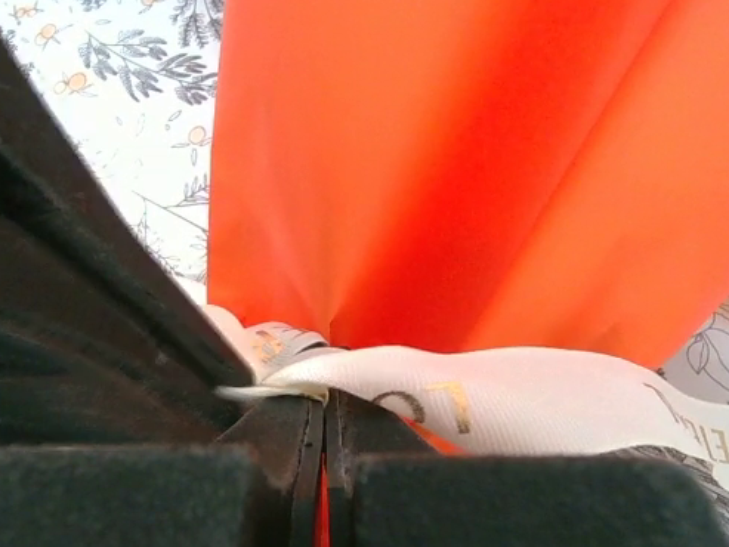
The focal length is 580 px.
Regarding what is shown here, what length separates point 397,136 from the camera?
157 mm

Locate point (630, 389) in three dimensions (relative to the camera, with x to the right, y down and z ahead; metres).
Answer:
(0.052, 0.023, 0.117)

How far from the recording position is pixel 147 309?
0.083 metres

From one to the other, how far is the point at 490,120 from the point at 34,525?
0.491ft

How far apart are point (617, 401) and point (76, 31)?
337 millimetres

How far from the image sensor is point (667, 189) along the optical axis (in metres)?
0.145

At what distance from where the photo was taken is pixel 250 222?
0.187m

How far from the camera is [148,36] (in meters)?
0.305

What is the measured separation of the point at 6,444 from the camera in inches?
3.45

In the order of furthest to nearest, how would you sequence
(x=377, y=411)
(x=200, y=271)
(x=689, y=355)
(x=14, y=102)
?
(x=200, y=271)
(x=689, y=355)
(x=377, y=411)
(x=14, y=102)

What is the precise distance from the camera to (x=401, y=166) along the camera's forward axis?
0.516ft

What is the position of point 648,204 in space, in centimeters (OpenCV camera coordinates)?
(6.9, -1.7, 14.5)

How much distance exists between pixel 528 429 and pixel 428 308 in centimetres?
6.9

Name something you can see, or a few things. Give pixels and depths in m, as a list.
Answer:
- paper (496, 139): 0.161 m
- ribbon (525, 398): 0.098 m

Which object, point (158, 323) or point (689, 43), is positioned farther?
point (689, 43)

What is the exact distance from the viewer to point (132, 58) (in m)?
0.303

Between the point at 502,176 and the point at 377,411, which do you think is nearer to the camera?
the point at 377,411

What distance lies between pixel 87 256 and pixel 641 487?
0.222 ft
